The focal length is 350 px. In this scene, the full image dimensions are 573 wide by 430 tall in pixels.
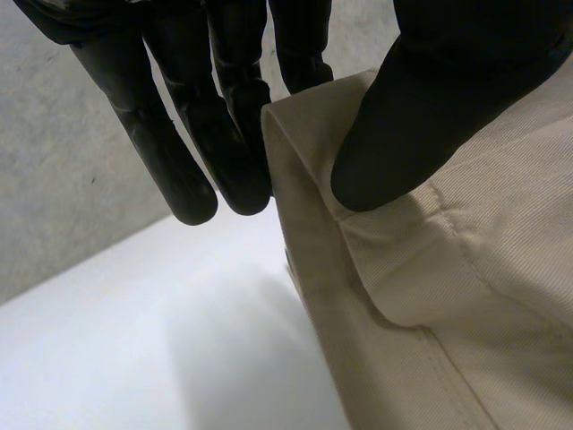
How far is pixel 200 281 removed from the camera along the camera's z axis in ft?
1.322

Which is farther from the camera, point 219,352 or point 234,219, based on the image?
point 234,219

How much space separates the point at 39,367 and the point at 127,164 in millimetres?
291

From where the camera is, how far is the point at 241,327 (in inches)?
12.98

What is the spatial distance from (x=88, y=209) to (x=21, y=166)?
97mm

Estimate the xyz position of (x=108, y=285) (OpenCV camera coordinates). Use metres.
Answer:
(-0.230, 0.087, 0.449)

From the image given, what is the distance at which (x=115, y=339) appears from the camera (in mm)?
359

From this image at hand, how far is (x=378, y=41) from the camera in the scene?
26.92 inches

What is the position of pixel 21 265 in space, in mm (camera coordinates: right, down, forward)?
(-375, 67, 493)

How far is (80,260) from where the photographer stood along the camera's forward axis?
20.63 inches

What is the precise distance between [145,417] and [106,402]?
0.045 meters

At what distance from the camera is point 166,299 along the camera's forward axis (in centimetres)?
39.3

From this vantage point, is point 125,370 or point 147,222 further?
point 147,222

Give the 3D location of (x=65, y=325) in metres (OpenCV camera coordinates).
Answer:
(-0.255, 0.124, 0.401)

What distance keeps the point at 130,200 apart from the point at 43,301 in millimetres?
179

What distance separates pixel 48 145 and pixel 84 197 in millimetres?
83

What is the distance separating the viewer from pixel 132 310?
1.292 feet

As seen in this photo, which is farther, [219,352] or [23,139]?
[23,139]

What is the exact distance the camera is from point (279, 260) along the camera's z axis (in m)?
0.393

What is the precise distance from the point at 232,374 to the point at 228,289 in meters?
0.104

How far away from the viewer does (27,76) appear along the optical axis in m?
0.446
